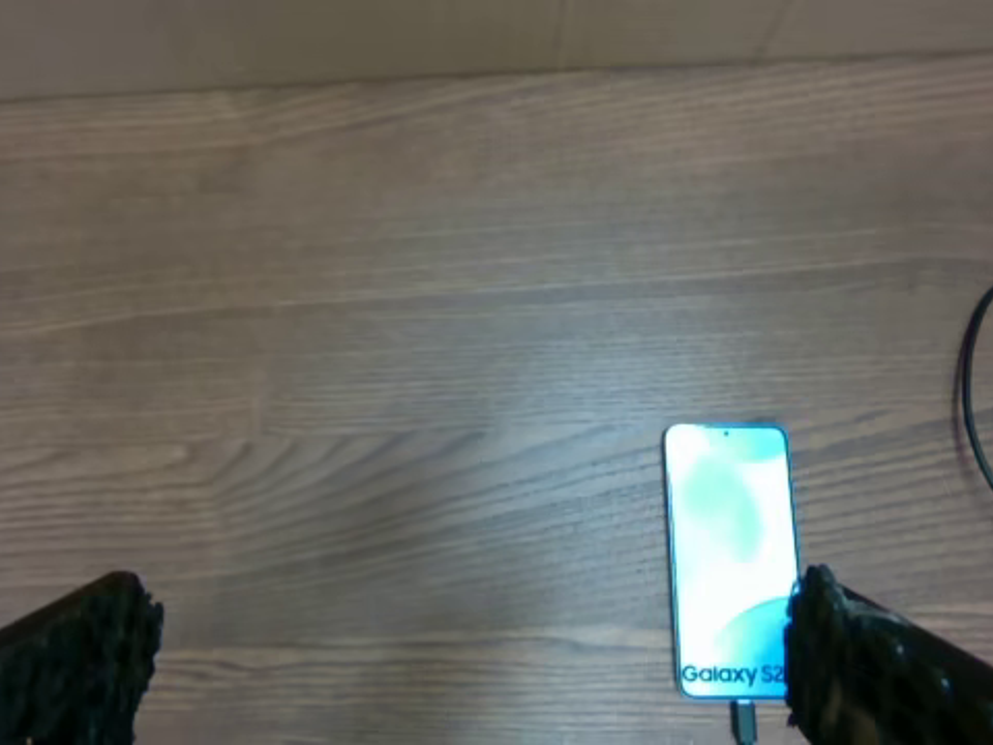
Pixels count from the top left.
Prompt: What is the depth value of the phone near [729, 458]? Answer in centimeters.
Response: 41.1 cm

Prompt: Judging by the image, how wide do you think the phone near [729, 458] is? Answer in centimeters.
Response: 7.4 cm

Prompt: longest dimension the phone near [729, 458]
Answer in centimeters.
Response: 15.8 cm

